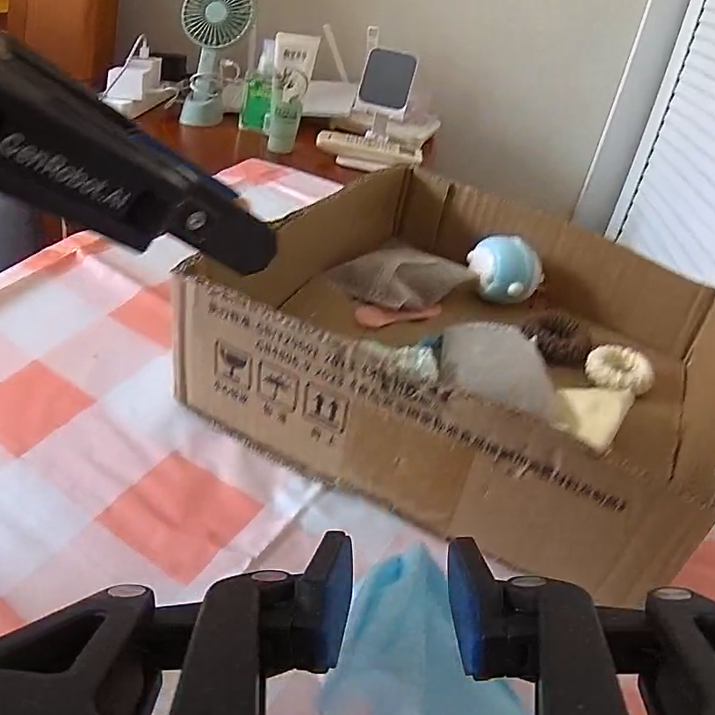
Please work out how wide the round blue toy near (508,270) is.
4.4 centimetres.

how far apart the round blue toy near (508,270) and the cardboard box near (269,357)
20.3 centimetres.

